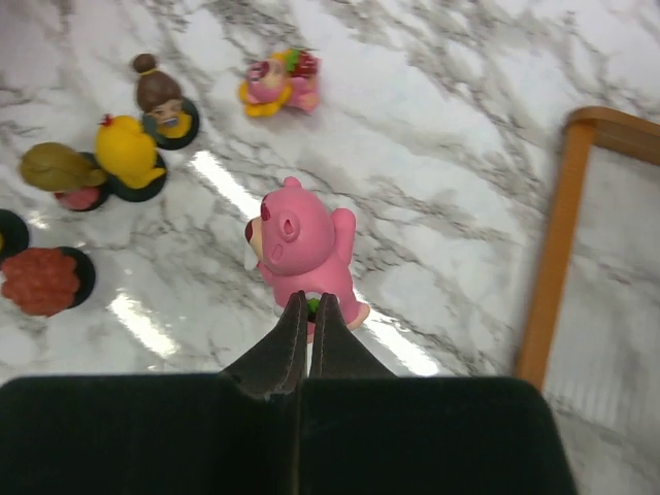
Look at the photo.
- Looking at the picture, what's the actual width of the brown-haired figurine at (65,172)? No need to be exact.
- 3 cm.
